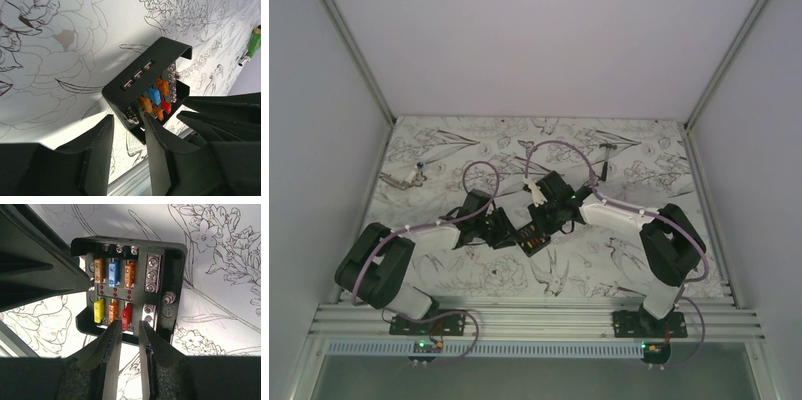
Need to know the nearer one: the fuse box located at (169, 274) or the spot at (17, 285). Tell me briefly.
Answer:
The spot at (17, 285).
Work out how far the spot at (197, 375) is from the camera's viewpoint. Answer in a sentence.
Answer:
The spot at (197, 375) sits about 3 cm away.
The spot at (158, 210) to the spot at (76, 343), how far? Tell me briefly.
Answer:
Looks like 17 cm.
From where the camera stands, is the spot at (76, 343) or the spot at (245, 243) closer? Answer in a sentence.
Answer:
The nearer one is the spot at (245, 243).
